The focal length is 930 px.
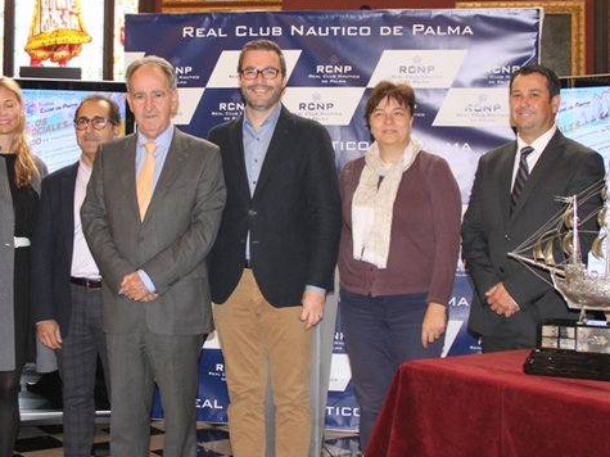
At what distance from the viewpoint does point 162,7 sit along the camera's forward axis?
809cm

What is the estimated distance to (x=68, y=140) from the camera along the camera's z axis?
212 inches

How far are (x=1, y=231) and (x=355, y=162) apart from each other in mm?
1342

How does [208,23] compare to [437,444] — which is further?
[208,23]

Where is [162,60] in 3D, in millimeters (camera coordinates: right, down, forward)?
(-490, -576, 3167)

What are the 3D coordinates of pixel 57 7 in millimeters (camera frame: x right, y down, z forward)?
(-2242, -2004, 8301)

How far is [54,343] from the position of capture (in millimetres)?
3440

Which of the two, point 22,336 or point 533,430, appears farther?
point 22,336

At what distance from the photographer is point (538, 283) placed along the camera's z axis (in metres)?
3.02

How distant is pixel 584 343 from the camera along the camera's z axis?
2.44m

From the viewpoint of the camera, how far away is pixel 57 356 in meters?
3.59

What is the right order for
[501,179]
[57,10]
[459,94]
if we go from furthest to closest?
[57,10], [459,94], [501,179]

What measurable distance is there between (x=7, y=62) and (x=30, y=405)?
4.40 metres

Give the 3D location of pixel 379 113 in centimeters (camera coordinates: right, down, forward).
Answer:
(27, -42, 337)

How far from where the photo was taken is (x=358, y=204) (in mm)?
3415

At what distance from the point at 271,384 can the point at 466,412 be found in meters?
1.18

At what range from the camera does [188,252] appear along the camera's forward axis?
305cm

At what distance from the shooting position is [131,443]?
3.18 metres

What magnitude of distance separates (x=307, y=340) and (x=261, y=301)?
0.74 feet

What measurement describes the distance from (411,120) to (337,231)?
51cm

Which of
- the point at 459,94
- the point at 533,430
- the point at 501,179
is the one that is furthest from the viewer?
the point at 459,94

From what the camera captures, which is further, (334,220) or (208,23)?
(208,23)

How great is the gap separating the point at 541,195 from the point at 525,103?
1.04 feet
